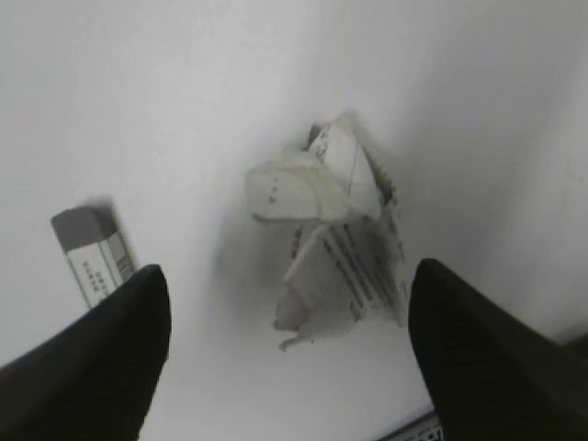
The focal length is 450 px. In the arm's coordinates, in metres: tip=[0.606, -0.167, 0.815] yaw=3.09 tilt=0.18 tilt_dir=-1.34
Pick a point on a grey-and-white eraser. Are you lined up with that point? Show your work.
Grey-and-white eraser: pixel (86, 233)
Spot straight below the gripper: (292, 280)
Gap right in the picture: about -0.068 m
Gap up in the picture: about 0.009 m
Picture right, in the arm's axes = (cos(yaw), sin(yaw)) = (cos(3.09), sin(3.09)) = (-0.999, 0.052)
Picture up, in the arm's axes = (-sin(yaw), cos(yaw)) = (-0.052, -0.999)
Move = gap right * picture right + gap up * picture up = -0.068 * (-0.999, 0.052) + 0.009 * (-0.052, -0.999) = (0.067, -0.013) m
New position = tip + move = (0.606, -0.167) + (0.067, -0.013) = (0.673, -0.180) m
Length of the move = sqrt(0.067^2 + (-0.013)^2) = 0.068 m
Lined up (within 0.02 m)? 0.068 >= 0.02, so no
